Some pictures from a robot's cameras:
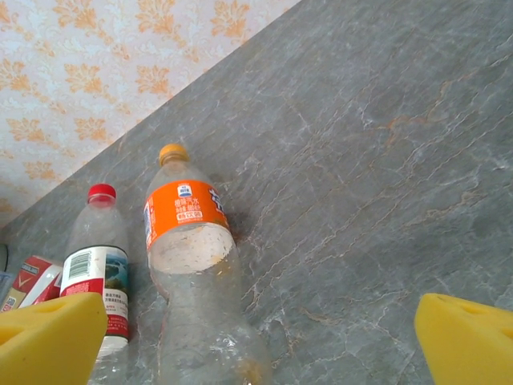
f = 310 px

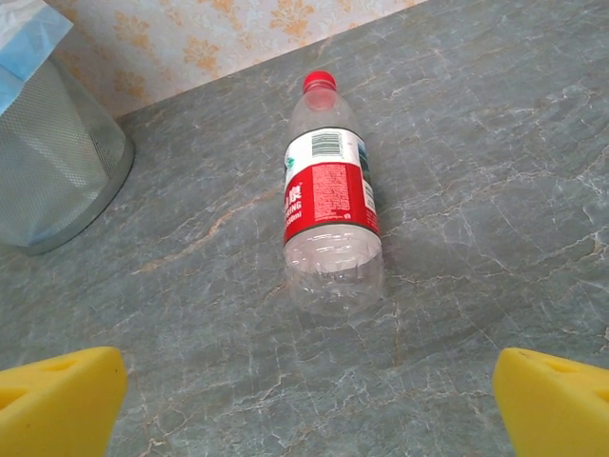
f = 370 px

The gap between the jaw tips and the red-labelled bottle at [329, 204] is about 15.5 cm.
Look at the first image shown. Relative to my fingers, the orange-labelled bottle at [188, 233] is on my left.
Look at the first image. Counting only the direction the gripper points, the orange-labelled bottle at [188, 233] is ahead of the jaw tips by 12.5 cm.
